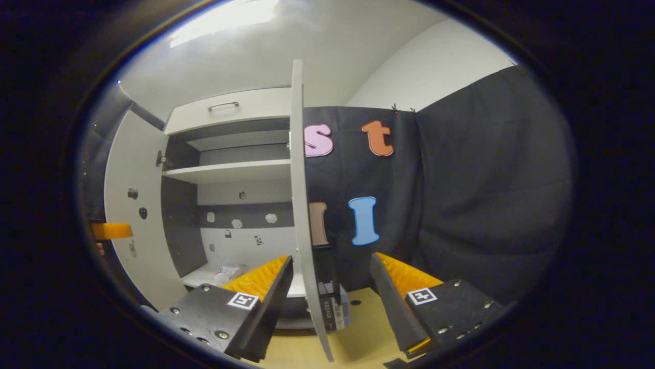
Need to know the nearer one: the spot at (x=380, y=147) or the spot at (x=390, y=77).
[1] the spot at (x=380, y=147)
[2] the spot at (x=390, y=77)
1
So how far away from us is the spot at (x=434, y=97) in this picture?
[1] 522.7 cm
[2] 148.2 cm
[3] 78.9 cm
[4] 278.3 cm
3
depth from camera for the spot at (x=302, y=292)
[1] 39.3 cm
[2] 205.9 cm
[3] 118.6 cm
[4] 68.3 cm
1
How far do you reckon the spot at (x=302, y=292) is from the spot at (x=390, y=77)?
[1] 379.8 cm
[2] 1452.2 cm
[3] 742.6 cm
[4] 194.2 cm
4
